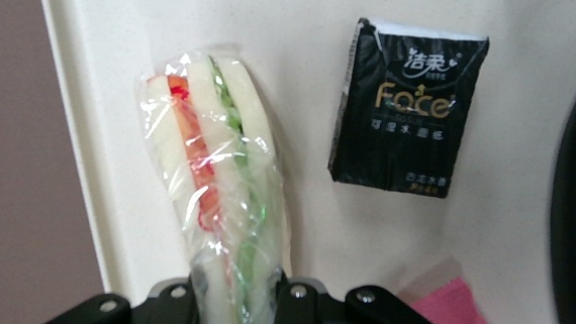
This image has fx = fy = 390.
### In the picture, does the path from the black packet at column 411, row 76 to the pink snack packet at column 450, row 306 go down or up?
Down

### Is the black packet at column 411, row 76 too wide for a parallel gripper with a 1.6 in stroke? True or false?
True

